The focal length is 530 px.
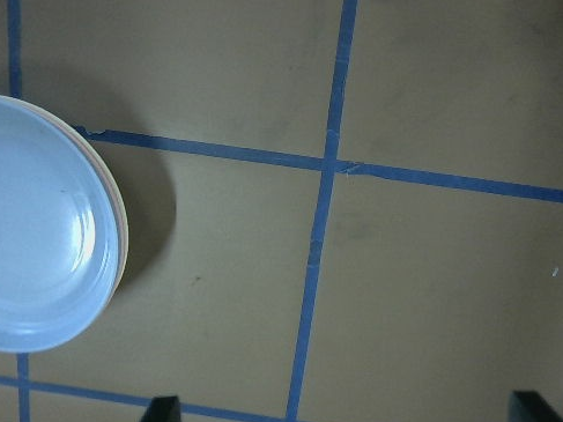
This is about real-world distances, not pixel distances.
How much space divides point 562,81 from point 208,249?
11.68 inches

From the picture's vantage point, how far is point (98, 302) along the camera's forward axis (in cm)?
43.5

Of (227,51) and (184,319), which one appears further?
(184,319)

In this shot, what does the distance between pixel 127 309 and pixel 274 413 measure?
159 millimetres

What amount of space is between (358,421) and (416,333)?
10.1cm

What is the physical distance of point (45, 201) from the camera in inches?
17.29

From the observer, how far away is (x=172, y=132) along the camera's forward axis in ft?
1.367

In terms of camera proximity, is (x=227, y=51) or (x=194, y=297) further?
(x=194, y=297)

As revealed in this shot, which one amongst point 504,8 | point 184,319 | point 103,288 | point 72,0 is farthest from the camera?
point 184,319

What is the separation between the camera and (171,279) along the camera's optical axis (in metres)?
0.453

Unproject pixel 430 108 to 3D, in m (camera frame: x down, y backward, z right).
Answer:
(-0.076, -0.389, 0.110)

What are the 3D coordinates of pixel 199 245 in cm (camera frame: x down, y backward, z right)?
(2.8, -44.2, -6.7)

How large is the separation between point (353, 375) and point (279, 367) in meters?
0.064

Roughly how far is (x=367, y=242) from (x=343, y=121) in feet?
0.319

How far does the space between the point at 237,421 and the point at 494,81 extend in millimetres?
360

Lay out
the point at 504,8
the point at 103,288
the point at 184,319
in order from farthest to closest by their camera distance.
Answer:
the point at 184,319 > the point at 103,288 > the point at 504,8

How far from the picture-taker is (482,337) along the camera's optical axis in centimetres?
43.3

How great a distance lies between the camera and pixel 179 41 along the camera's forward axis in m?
0.396

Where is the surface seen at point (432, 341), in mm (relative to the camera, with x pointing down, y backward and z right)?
(109, -440, 126)

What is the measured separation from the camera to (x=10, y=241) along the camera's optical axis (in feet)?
1.489

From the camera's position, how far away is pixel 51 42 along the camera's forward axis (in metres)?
0.408

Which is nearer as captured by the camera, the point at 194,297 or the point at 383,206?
the point at 383,206

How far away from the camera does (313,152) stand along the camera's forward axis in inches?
16.08
